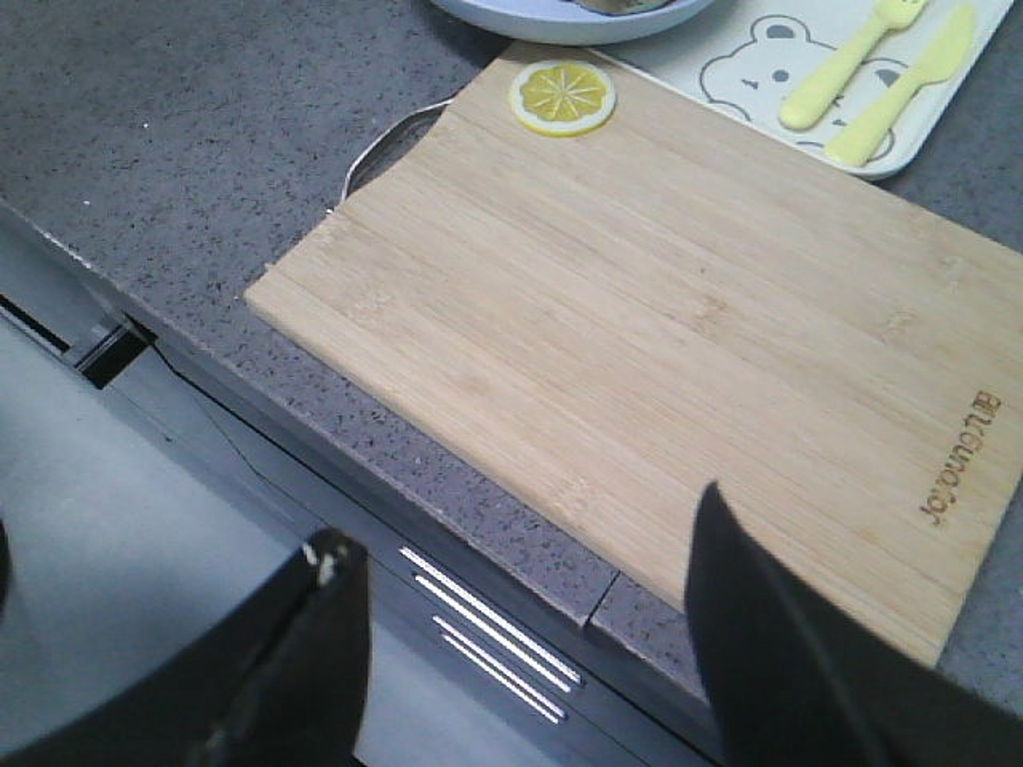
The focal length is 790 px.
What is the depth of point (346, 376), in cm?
36.4
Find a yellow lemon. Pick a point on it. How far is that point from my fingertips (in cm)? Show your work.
Where the fingertips would meet: pixel (526, 580), depth ~ 11.7 cm
Yellow lemon: pixel (560, 96), depth ~ 43.4 cm
Ahead = object depth - fingertip depth = 43.4 - 11.7 = 31.7 cm
Right of the fingertips ~ 2.6 cm
Down from the fingertips ~ -17.9 cm
Total distance = sqrt(ahead**2 + right**2 + down**2) = sqrt(31.7**2 + 2.6**2 + (-17.9)**2) = 36.5 cm
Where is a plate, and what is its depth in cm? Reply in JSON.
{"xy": [563, 27], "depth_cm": 42.9}
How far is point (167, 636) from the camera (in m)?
1.123
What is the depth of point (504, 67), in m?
0.450
